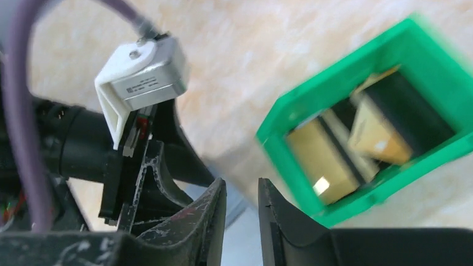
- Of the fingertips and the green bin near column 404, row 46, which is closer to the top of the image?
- the green bin near column 404, row 46
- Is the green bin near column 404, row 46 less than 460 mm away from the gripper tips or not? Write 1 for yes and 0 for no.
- 1
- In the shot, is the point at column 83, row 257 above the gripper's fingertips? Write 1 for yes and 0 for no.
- 0
